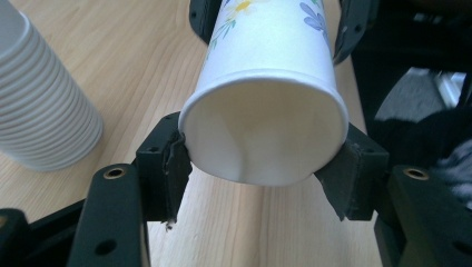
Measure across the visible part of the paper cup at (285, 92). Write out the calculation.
Real span ≈ 4.1 cm
Opposite edges: (195, 92), (337, 92)
Span in pixels = 337 - 195 = 142 px
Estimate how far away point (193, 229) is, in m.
0.17
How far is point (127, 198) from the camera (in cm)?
6.3
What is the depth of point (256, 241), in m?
0.17
